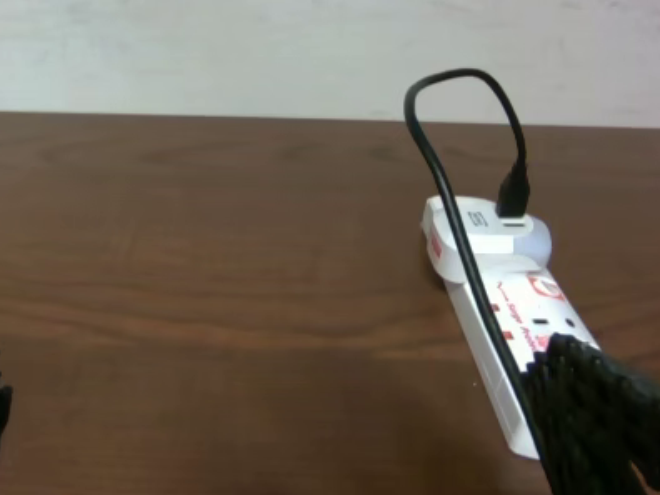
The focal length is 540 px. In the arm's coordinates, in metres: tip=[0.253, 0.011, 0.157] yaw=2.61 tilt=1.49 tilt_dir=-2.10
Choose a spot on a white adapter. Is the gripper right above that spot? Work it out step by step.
White adapter: at (537, 315)
Going straight down, the gripper lands: below the image
Error right in the image: about 0.159 m
Error up in the image: about 0.171 m
Image right, in the arm's axes = (cos(yaw), sin(yaw)) = (cos(2.61), sin(2.61)) = (-0.862, 0.507)
Image up, in the arm's axes = (-sin(yaw), cos(yaw)) = (-0.507, -0.862)
Move = error right * image right + error up * image up = 0.159 * (-0.862, 0.507) + 0.171 * (-0.507, -0.862) = (-0.224, -0.067) m
Target = tip + move = (0.253, 0.011) + (-0.224, -0.067) = (0.029, -0.056) m
Length of the move = sqrt((-0.224)^2 + (-0.067)^2) = 0.234 m
Lined up (within 0.02 m)? 0.234 >= 0.02, so no
